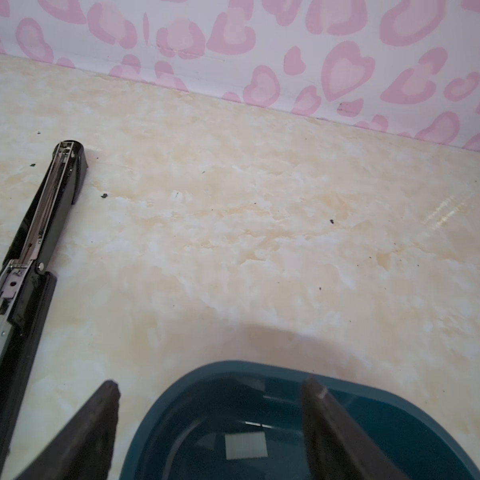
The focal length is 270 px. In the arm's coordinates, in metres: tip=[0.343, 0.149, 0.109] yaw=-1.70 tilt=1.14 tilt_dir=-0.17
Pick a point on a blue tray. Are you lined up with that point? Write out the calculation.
Blue tray: pixel (230, 397)
Spot straight below the gripper: (192, 425)
Offset right in the picture ≈ 0.021 m
Offset up in the picture ≈ 0.011 m
Picture right, in the arm's axes = (cos(yaw), sin(yaw)) = (cos(-1.70), sin(-1.70)) = (-0.129, -0.992)
Picture up, in the arm's axes = (-sin(yaw), cos(yaw)) = (0.992, -0.129)
Move = offset right × picture right + offset up × picture up = 0.021 × (-0.129, -0.992) + 0.011 × (0.992, -0.129) = (0.008, -0.022) m
Goal = tip + move = (0.343, 0.149) + (0.008, -0.022) = (0.351, 0.127) m
Length of the move = √(0.008² + (-0.022)²) = 0.023 m
Lined up (within 0.02 m)? 0.023 ≥ 0.02, so no
